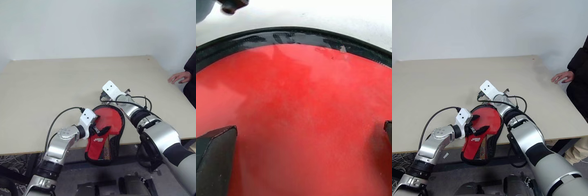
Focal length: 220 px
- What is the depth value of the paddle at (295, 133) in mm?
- 110 mm
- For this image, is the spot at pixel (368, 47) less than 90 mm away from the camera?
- No
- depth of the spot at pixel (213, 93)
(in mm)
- 125 mm
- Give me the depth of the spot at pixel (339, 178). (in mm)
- 95 mm
